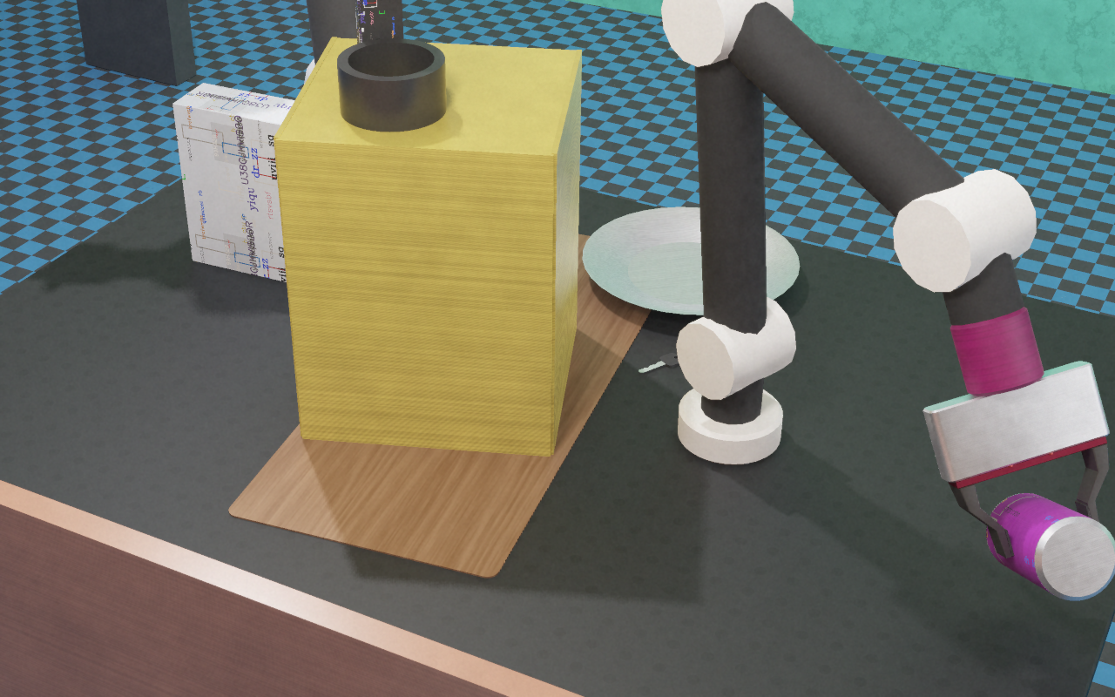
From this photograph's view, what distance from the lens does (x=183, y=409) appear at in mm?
1632

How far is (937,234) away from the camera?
1.27m

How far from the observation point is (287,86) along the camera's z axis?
4.34m

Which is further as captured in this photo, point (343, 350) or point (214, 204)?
point (214, 204)

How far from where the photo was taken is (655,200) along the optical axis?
12.524ft

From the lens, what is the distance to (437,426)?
1.57 meters

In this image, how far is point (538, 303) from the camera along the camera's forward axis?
147.9 centimetres

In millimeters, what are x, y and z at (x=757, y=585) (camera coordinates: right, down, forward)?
(173, 204, 1421)

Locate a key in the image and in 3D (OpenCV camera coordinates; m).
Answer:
(662, 362), at (0.109, 0.015, 1.708)

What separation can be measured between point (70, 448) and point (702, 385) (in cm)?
60.7

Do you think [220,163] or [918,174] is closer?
[918,174]

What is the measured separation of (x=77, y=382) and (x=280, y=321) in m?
0.23

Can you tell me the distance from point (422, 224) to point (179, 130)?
0.47m

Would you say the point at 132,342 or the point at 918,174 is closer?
the point at 918,174

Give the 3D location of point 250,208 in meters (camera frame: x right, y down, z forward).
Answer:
(-0.337, -0.154, 1.807)

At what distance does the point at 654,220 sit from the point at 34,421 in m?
0.74

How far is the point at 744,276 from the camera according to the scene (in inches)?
58.38

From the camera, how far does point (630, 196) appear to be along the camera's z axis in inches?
150.96

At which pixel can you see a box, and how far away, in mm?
[232, 178], 1795 mm
